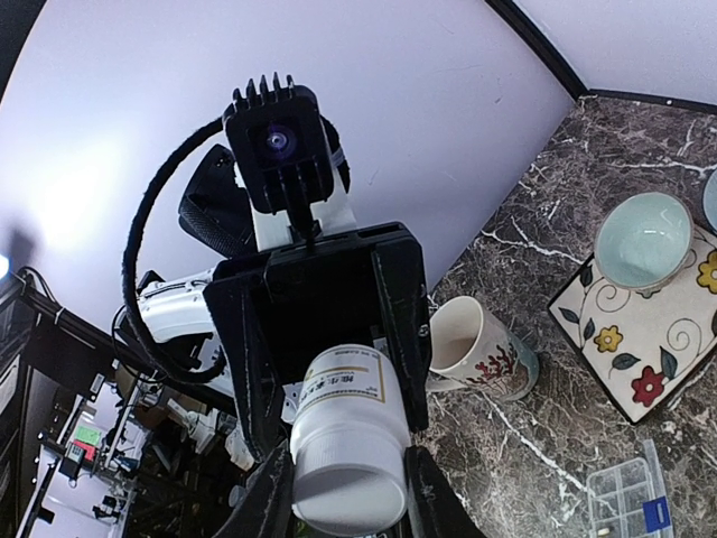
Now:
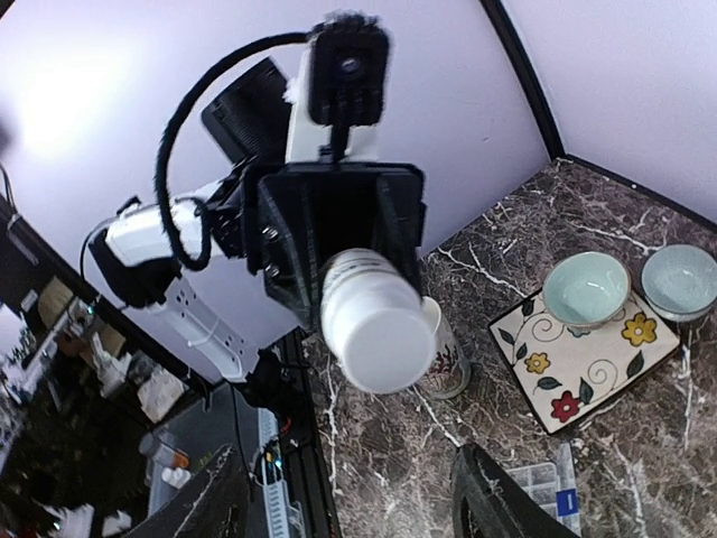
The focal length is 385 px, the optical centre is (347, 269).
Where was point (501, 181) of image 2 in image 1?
[528, 139]
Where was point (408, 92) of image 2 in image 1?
[398, 78]
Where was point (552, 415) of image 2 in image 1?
[634, 399]
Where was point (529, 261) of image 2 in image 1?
[578, 221]
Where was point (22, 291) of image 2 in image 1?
[91, 377]
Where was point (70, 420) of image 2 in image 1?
[181, 478]
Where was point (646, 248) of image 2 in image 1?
[702, 169]
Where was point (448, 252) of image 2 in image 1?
[493, 233]
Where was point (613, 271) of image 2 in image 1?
[668, 210]
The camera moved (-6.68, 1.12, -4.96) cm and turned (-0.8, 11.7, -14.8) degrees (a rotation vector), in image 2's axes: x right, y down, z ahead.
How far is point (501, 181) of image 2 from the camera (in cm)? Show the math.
Match in image 1: (528, 139)
Lens distortion: too large to triangulate
Depth ≈ 78.2 cm
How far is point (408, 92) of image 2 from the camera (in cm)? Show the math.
Match in image 1: (398, 78)
Lens distortion: too large to triangulate
Depth ≈ 66.6 cm
